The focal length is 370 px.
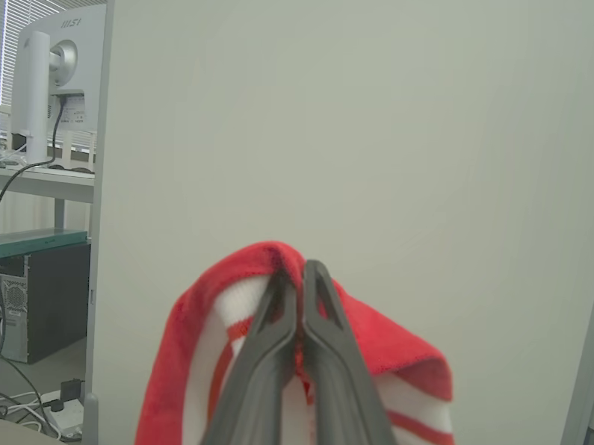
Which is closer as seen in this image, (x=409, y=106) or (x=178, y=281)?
(x=409, y=106)

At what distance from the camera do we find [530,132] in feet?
1.609

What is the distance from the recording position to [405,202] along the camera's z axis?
0.553m

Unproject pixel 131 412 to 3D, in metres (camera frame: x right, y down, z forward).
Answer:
(-0.345, 0.396, 0.768)

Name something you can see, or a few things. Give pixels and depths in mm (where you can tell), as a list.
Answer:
- monitor [55, 63]: 867 mm
- garment [175, 361]
- pale wall [376, 92]: 541 mm

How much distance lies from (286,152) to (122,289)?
437 millimetres

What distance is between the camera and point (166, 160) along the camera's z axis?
67.0 centimetres

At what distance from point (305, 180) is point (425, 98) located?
0.704 feet

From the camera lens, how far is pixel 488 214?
523mm

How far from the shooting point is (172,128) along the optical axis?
0.658 m

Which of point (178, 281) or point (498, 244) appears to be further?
point (178, 281)

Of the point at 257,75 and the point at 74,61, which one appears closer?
the point at 257,75

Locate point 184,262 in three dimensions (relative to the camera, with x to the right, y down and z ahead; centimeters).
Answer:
(-20.8, 7.4, 68.4)

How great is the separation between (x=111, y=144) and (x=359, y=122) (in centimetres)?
48.1

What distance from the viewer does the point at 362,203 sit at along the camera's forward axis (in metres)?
0.572

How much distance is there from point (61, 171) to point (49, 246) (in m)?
0.402

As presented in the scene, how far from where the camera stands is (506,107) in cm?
49.5

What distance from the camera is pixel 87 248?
122.3 centimetres
